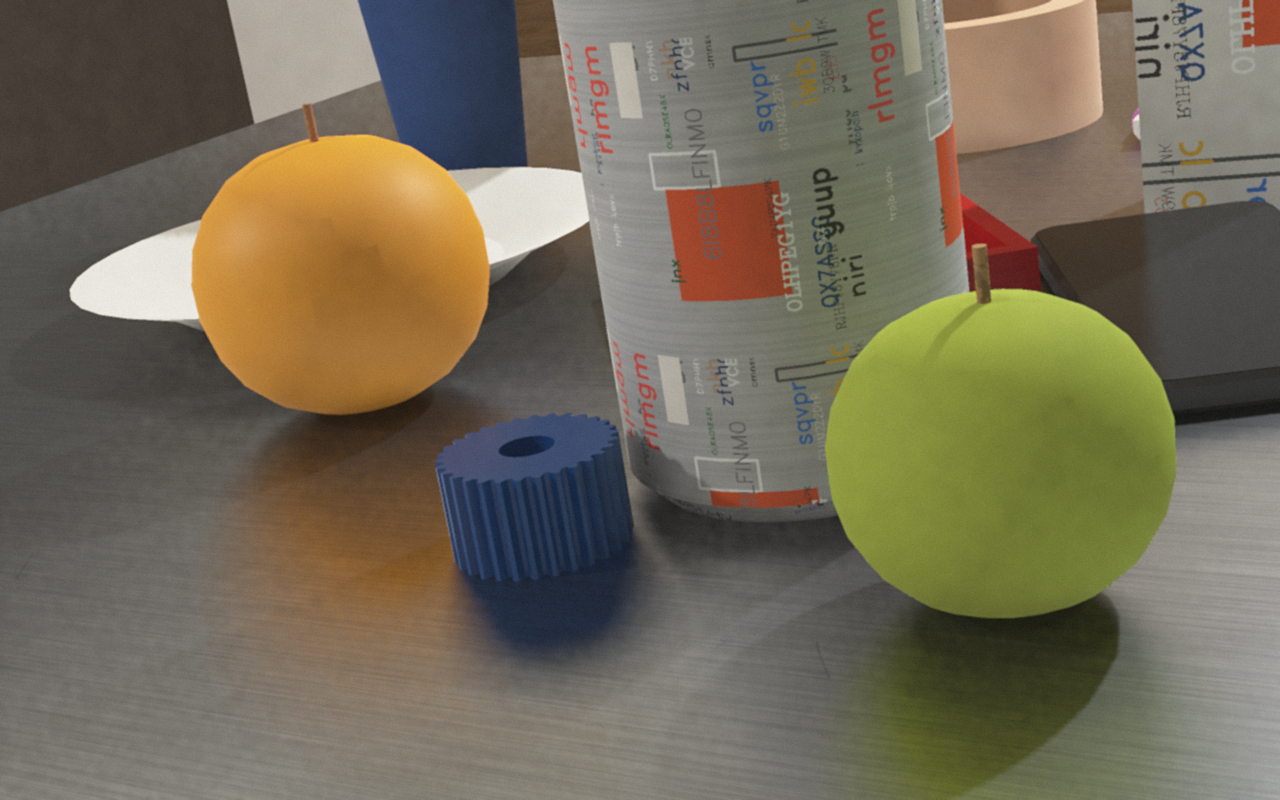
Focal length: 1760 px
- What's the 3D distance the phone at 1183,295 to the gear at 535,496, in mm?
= 189
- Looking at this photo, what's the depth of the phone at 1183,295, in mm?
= 448
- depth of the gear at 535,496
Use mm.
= 358
